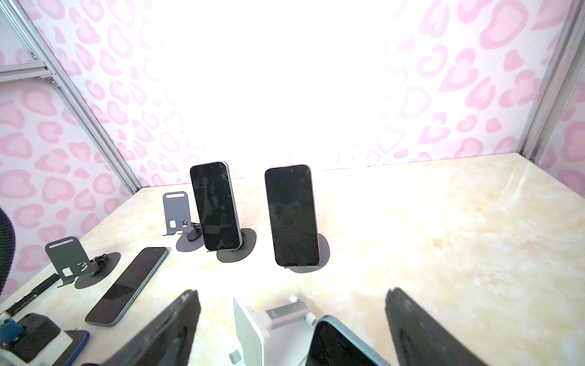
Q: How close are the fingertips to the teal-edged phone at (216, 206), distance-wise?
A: Looks like 0.291 m.
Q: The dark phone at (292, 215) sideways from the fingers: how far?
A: 0.006 m to the right or so.
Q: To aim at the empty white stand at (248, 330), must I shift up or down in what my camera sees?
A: Move down in the image.
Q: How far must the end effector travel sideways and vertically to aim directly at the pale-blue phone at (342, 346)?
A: 0.036 m to the right and 0.065 m down, roughly.
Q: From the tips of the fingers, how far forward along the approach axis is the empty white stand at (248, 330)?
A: I'd say 0.061 m.
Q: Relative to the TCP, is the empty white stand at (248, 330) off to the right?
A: No.
